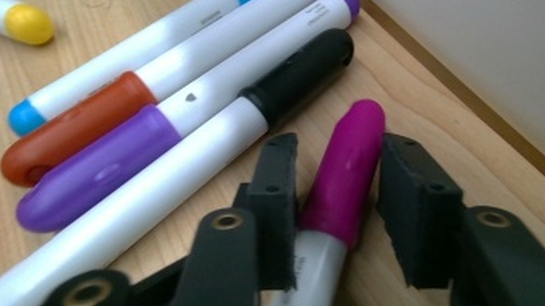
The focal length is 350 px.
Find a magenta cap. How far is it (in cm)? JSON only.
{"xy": [338, 193], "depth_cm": 8.5}
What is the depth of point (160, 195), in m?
0.10
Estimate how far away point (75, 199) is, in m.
0.10
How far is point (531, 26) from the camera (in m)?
0.09
